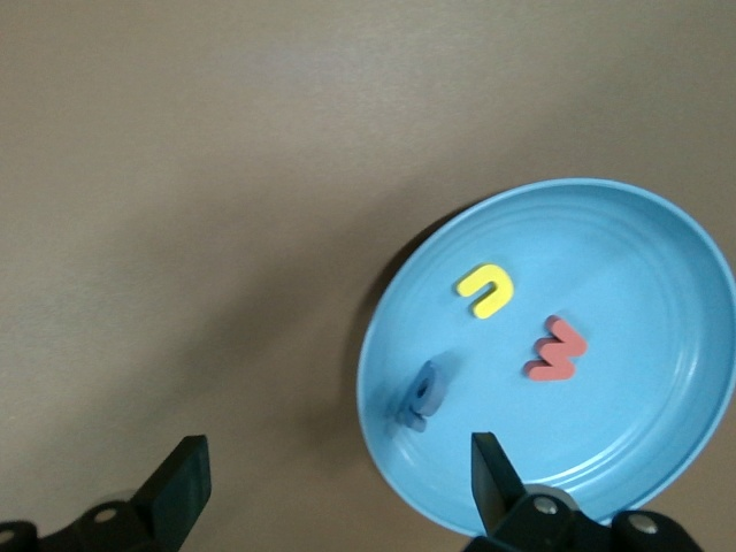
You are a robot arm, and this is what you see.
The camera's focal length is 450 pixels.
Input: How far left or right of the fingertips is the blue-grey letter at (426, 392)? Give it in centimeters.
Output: Right 3.9 centimeters.
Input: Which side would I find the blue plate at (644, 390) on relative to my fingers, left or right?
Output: Right.
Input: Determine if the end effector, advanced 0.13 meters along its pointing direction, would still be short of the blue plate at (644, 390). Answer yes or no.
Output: No.
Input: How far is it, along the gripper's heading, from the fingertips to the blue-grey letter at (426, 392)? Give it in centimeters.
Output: 5.7 centimeters.
